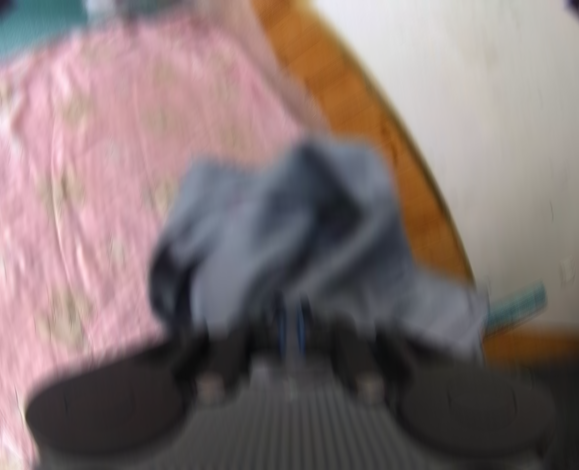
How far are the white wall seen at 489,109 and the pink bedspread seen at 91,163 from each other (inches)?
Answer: Roughly 29.0 in
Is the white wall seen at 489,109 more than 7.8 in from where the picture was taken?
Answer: Yes
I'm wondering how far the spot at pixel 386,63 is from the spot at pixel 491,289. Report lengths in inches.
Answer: Roughly 34.6 in
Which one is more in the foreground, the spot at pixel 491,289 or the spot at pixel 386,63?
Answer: The spot at pixel 386,63
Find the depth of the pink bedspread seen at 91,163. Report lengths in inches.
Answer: Roughly 9.7 in
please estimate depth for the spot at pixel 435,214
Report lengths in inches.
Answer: Roughly 26.5 in
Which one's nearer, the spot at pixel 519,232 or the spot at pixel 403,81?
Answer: The spot at pixel 403,81
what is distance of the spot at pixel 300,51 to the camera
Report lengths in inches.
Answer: Roughly 18.1 in
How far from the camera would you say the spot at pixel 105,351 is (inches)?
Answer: Roughly 8.1 in
